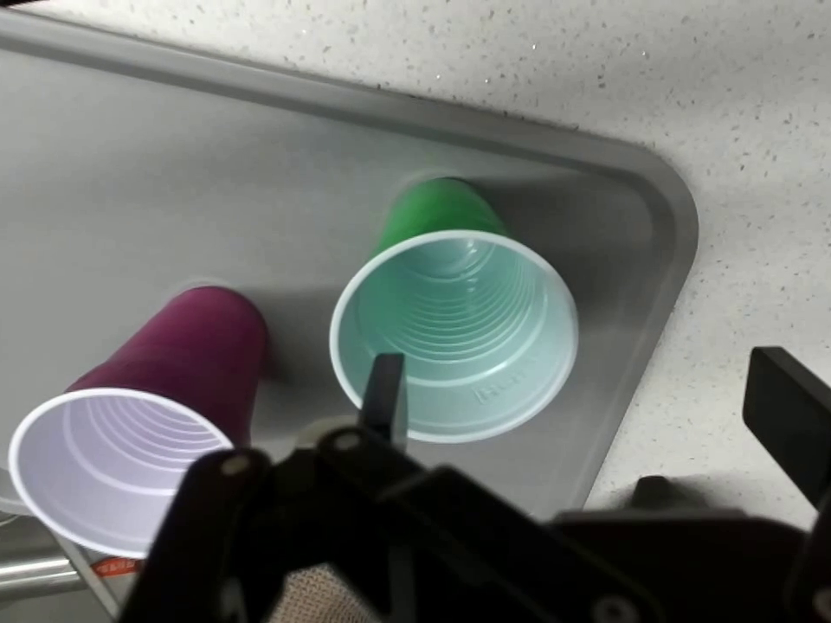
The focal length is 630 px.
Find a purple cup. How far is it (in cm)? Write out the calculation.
Location: (107, 444)
Endpoints: (49, 527), (250, 303)
Apparent size = sqrt((250 - 49)**2 + (527 - 303)**2) = 301 px
Physical size ~ 13.7 cm
Depth = focal length * physical size / apparent size = 630 * 13.7 / 301 = 28.7 cm
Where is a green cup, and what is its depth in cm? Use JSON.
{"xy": [457, 301], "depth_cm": 32.3}
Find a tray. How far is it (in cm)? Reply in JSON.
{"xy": [126, 167], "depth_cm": 31.6}
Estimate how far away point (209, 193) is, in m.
0.324
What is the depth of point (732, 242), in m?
0.357
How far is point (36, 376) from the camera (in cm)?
37.3
